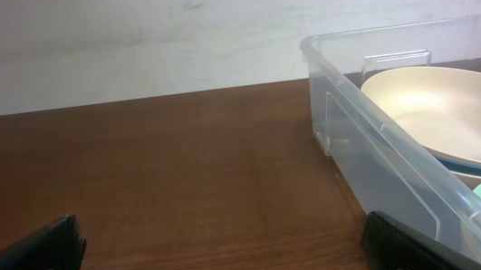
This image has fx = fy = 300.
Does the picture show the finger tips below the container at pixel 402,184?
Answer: Yes.
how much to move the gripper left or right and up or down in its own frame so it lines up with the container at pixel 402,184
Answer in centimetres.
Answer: To line the gripper up with the container at pixel 402,184 in its own frame, it should move 12.5 cm to the right and 5.5 cm down.
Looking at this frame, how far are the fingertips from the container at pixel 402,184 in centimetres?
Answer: The distance from the fingertips to the container at pixel 402,184 is 16.6 cm.
